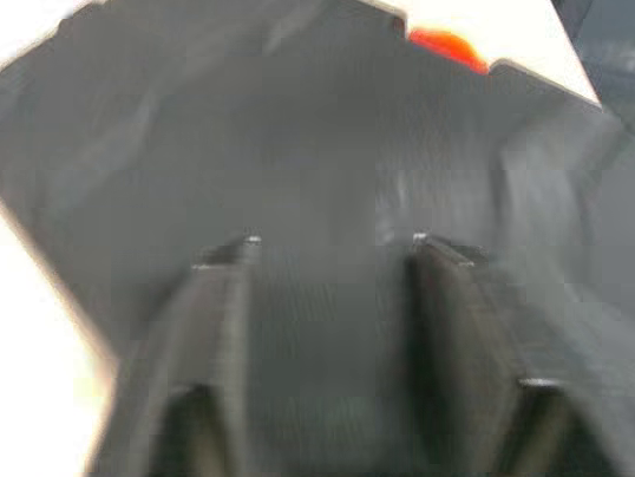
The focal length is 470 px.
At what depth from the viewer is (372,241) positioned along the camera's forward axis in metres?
0.120

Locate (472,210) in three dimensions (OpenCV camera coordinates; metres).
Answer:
(0.041, -0.007, 0.124)

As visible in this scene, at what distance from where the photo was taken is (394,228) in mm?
122

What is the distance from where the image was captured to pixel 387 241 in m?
0.120

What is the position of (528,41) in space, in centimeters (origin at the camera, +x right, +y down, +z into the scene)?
(9.2, -8.6, 20.4)

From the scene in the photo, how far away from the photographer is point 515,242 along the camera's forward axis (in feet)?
0.389

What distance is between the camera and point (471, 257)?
90 millimetres

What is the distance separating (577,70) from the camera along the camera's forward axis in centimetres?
18.3

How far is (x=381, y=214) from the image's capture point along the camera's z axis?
125mm

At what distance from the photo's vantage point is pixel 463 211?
0.124m

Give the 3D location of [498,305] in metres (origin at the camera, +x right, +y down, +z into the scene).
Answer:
(0.027, 0.010, 0.072)

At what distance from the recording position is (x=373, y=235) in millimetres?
121
